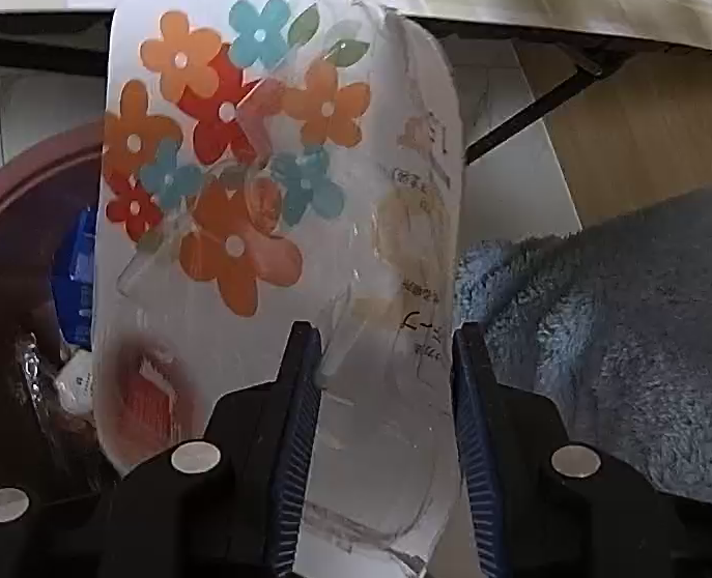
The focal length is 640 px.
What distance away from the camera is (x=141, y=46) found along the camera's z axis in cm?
13.0

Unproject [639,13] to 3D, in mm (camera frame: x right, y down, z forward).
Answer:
(136, -127, 262)

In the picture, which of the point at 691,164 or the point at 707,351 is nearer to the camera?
the point at 707,351

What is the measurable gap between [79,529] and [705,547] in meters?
0.081

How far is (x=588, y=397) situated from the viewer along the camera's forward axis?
329 mm

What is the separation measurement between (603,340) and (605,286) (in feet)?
0.113

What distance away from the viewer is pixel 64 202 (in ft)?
1.001

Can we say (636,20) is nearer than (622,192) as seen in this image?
Yes

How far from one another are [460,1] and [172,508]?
0.179 meters

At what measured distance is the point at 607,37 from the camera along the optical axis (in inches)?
9.53

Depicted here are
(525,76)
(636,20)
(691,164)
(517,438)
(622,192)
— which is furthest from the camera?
(525,76)

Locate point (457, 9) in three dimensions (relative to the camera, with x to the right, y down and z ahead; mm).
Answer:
(33, -90, 191)

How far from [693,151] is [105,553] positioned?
2.890 ft

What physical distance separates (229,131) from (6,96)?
0.567m

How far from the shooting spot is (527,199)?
90.6 centimetres

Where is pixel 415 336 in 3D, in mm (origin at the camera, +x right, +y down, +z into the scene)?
(12, 10, 130)

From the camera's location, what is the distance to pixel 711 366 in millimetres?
266

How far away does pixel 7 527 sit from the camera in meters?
0.068

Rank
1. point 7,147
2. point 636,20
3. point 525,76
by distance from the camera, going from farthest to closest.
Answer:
point 525,76 > point 7,147 > point 636,20

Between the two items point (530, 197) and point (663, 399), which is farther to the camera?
point (530, 197)

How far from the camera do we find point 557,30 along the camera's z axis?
0.220 m

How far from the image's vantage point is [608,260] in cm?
35.9

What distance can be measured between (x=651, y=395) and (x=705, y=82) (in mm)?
630
